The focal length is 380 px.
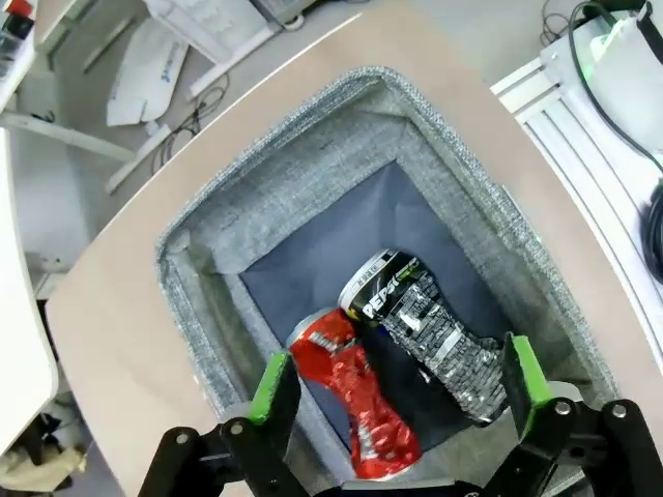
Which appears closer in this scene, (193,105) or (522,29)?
(522,29)

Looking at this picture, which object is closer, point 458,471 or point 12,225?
point 458,471

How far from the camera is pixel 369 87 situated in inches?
8.79

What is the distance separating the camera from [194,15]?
100.6cm

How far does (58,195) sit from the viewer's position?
1.391 m

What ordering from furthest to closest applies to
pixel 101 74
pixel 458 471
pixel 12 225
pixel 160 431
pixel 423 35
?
pixel 101 74, pixel 12 225, pixel 160 431, pixel 423 35, pixel 458 471

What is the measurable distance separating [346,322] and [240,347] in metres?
0.091

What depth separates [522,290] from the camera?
24.1 cm

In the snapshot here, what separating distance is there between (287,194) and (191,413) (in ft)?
0.773

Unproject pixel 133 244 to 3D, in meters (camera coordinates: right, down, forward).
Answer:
(-0.214, -0.010, 0.367)

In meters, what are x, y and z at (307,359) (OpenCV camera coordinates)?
(-0.016, 0.070, 0.243)

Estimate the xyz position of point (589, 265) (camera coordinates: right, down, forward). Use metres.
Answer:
(0.195, 0.009, 0.237)

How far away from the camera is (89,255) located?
1.280 ft

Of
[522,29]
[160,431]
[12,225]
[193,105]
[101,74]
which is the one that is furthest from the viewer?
[101,74]

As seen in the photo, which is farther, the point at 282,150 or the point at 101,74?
the point at 101,74

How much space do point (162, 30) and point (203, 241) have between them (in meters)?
1.649

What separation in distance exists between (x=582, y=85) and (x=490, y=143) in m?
0.228

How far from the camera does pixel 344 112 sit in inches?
9.36

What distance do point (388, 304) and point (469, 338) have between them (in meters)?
0.056

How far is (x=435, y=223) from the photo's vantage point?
0.269 metres

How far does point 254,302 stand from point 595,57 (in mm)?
463

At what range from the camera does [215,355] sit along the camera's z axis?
9.84 inches

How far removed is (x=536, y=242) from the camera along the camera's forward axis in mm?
184
